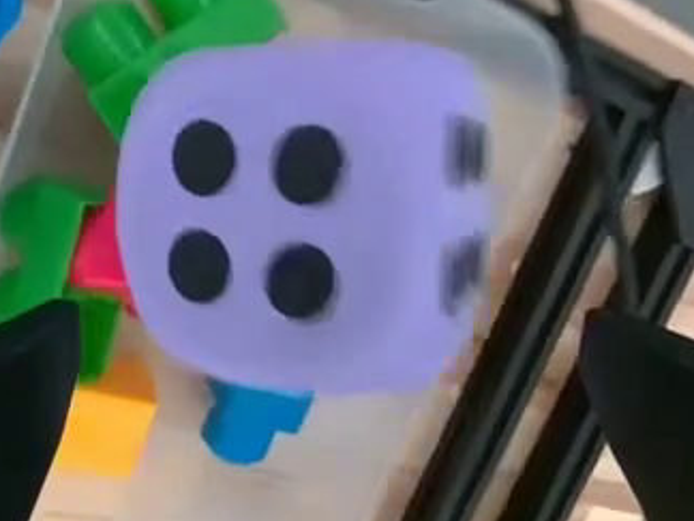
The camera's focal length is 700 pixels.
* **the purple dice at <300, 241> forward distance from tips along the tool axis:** 4 cm
